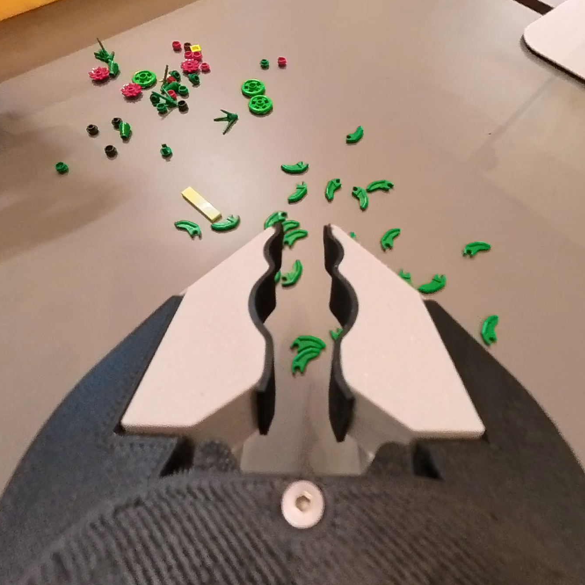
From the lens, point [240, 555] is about five centimetres away.
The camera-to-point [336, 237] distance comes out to twelve centimetres.
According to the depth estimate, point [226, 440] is seven centimetres from the camera.
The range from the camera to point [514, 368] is twenty centimetres.
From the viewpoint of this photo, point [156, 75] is twenty-nine centimetres away.
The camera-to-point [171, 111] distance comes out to twenty-seven centimetres.
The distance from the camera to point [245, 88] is twenty-eight centimetres.
